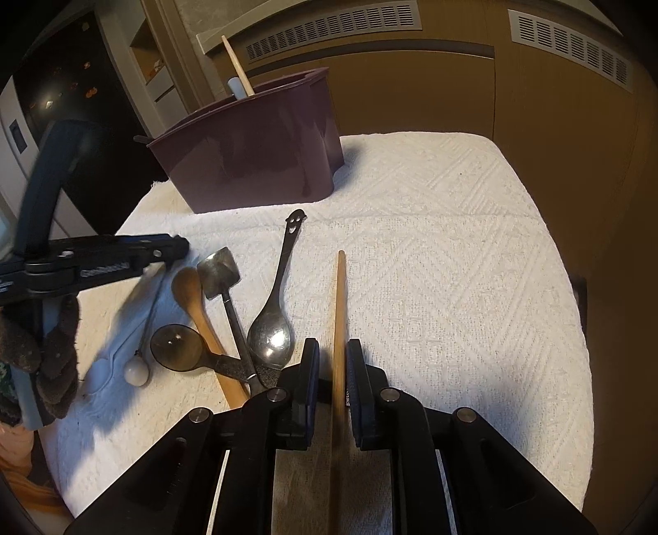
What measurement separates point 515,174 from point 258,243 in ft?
0.84

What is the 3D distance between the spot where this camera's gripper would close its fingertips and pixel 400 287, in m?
0.05

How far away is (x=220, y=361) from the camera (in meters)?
0.14

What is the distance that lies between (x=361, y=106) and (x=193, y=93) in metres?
0.67

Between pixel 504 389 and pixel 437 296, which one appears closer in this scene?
pixel 504 389

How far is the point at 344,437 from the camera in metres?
0.10

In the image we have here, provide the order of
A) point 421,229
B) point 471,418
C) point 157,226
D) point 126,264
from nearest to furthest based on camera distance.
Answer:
point 471,418 < point 126,264 < point 421,229 < point 157,226

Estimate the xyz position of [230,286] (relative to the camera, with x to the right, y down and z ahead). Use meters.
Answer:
(-0.075, 0.006, 0.179)

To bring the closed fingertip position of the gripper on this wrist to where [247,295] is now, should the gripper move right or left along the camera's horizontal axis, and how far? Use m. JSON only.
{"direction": "left", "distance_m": 0.059}

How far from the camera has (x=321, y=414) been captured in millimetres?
113

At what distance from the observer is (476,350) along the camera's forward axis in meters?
0.11

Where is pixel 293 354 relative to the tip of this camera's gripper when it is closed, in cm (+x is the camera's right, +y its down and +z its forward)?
(-2.2, 0.6, 0.8)

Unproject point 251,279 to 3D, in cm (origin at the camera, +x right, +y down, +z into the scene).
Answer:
(-5.7, 0.0, 17.8)

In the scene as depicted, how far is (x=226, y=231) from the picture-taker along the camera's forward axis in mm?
223

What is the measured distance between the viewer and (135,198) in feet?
5.68

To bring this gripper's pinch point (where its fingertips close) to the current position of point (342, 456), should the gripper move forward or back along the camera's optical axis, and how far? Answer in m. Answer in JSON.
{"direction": "back", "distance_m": 0.031}

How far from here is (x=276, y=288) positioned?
16.1 cm

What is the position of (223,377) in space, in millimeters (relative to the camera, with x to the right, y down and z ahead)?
(-63, 58, 133)

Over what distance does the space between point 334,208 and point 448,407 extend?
0.549ft

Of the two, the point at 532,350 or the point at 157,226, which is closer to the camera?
the point at 532,350

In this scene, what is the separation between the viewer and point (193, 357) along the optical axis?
13.8cm

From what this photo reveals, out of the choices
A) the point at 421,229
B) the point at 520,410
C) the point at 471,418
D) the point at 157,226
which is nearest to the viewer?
the point at 471,418

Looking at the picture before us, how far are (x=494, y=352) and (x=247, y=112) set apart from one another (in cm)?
22.3

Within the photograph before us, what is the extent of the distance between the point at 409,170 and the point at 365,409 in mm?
212

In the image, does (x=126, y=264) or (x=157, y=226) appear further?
(x=157, y=226)

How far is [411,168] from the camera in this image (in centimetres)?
21.9

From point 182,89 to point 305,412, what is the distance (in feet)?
3.83
